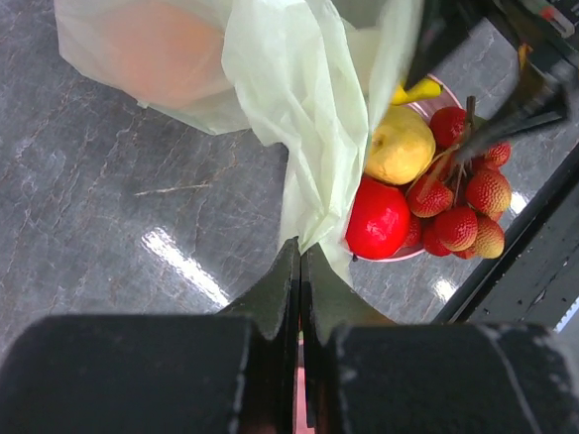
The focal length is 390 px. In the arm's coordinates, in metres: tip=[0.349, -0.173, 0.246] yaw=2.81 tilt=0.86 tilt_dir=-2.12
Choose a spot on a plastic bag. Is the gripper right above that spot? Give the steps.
Plastic bag: at (290, 50)
Spot straight below the gripper: (245, 205)
Gap right in the picture ≈ -0.008 m (as if seen from straight overhead; perspective puts the point's pixel right of the landing spot)
Gap up in the picture ≈ 0.068 m
Picture right, in the arm's axes = (cos(yaw), sin(yaw)) = (cos(2.81), sin(2.81)) = (-0.946, 0.326)
Picture up, in the arm's axes = (-sin(yaw), cos(yaw)) = (-0.326, -0.946)
Move = gap right × picture right + gap up × picture up = -0.008 × (-0.946, 0.326) + 0.068 × (-0.326, -0.946) = (-0.015, -0.067) m
New position = tip + move = (0.349, -0.173) + (-0.015, -0.067) = (0.334, -0.240) m
Distance to move = √((-0.015)² + (-0.067)²) = 0.069 m
Lined up (within 0.02 m)? 0.069 ≥ 0.02, so no
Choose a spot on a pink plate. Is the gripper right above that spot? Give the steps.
Pink plate: at (426, 106)
Spot straight below the gripper: (245, 205)
Gap right in the picture ≈ 0.187 m
Gap up in the picture ≈ 0.101 m
Picture right, in the arm's axes = (cos(yaw), sin(yaw)) = (cos(2.81), sin(2.81)) = (-0.946, 0.326)
Picture up, in the arm's axes = (-sin(yaw), cos(yaw)) = (-0.326, -0.946)
Move = gap right × picture right + gap up × picture up = 0.187 × (-0.946, 0.326) + 0.101 × (-0.326, -0.946) = (-0.210, -0.035) m
New position = tip + move = (0.349, -0.173) + (-0.210, -0.035) = (0.139, -0.208) m
Distance to move = √((-0.210)² + (-0.035)²) = 0.213 m
Lined up (within 0.02 m)? 0.213 ≥ 0.02, so no
